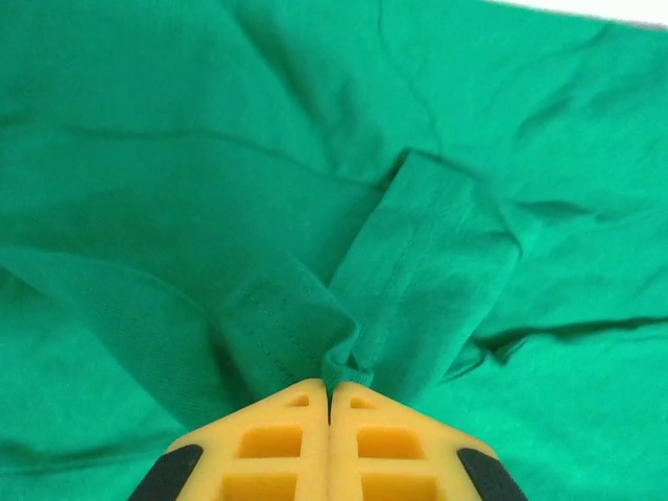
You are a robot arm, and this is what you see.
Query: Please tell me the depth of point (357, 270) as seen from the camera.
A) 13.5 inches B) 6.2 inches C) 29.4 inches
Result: B) 6.2 inches
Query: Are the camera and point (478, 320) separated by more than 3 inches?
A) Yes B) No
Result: A) Yes
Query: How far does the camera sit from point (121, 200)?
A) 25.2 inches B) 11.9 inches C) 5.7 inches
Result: C) 5.7 inches
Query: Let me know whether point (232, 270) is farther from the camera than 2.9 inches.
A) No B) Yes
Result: B) Yes
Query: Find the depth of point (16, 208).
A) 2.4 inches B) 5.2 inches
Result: B) 5.2 inches
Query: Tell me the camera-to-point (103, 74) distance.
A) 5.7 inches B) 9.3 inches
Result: A) 5.7 inches
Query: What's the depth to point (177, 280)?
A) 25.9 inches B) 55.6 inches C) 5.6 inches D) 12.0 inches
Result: C) 5.6 inches
